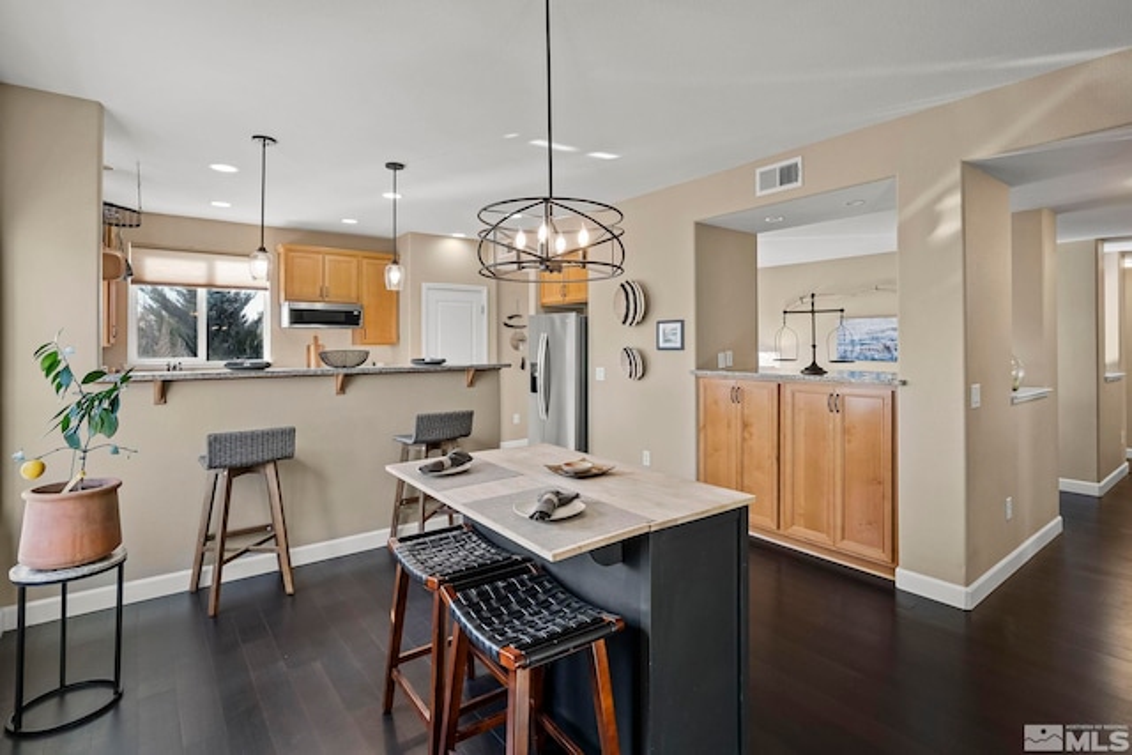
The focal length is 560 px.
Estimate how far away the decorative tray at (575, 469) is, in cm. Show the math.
Endpoints: (550, 471), (613, 466)
Actual size ≈ 23.8 cm
Size in the image = √((613 - 550)² + (471 - 466)²) = 63 px
Distance from the camera = focal length · actual size / size in the image = 560 · 23.8 / 63 = 211.6 cm
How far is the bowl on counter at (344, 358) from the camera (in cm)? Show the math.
Endpoints: (319, 358), (369, 356)
Actual size ≈ 32.5 cm
Size in the image = √((369 - 319)² + (358 - 356)²) = 50 px
Distance from the camera = focal length · actual size / size in the image = 560 · 32.5 / 50 = 364.0 cm
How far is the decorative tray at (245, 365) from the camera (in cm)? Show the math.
Endpoints: (224, 365), (271, 364)
Actual size ≈ 29.4 cm
Size in the image = √((271 - 224)² + (365 - 364)²) = 47 px
Distance from the camera = focal length · actual size / size in the image = 560 · 29.4 / 47 = 350.3 cm
